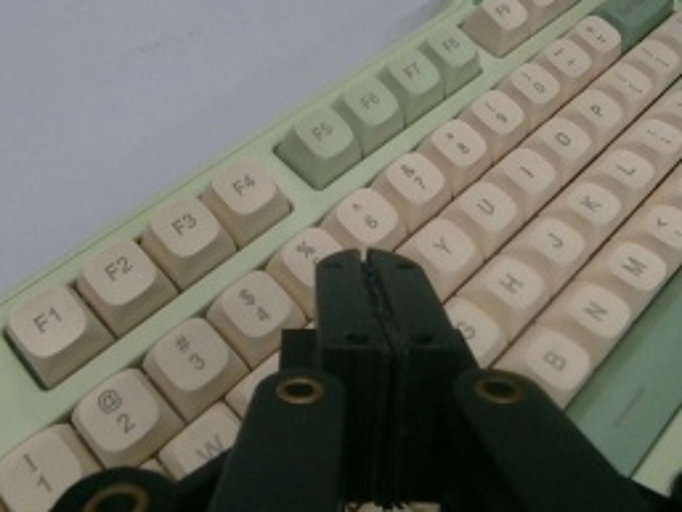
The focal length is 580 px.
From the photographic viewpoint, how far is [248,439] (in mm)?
62

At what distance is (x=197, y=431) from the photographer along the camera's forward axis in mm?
119

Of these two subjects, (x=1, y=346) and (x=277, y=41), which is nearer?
(x=1, y=346)

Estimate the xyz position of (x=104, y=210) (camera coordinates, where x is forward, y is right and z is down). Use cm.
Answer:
(18.7, -7.9, -1.5)

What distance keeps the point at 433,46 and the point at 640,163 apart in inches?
2.78

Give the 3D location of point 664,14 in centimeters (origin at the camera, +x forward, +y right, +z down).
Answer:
(21.7, 11.7, -8.7)

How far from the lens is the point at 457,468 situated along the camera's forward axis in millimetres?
70

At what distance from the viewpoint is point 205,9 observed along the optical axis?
250 mm

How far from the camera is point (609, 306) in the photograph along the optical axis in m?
0.15

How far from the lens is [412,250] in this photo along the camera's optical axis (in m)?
0.15

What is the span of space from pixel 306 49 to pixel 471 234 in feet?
0.41

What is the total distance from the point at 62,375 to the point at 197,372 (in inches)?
1.23

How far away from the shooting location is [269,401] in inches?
2.70

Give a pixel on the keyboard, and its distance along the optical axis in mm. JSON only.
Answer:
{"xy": [561, 147], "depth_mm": 174}

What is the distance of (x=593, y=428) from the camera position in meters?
0.13

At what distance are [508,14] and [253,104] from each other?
0.10 metres
